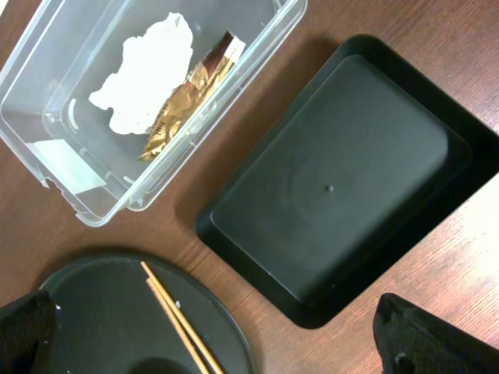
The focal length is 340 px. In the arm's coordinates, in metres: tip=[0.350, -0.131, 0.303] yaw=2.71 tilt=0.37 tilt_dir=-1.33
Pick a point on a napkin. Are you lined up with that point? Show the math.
Napkin: at (142, 72)
Going straight down, the gripper lands at: (277, 180)
Offset right in the image ≈ -0.142 m
Offset up in the image ≈ 0.119 m
Image right, in the arm's axes = (cos(yaw), sin(yaw)) = (cos(2.71), sin(2.71)) = (-0.908, 0.418)
Image up, in the arm's axes = (-sin(yaw), cos(yaw)) = (-0.418, -0.908)
Move = offset right × image right + offset up × image up = -0.142 × (-0.908, 0.418) + 0.119 × (-0.418, -0.908) = (0.079, -0.167) m
New position = tip + move = (0.350, -0.131) + (0.079, -0.167) = (0.429, -0.298) m
Length of the move = √(0.079² + (-0.167)²) = 0.185 m
Lined up (within 0.02 m)? 0.185 ≥ 0.02, so no
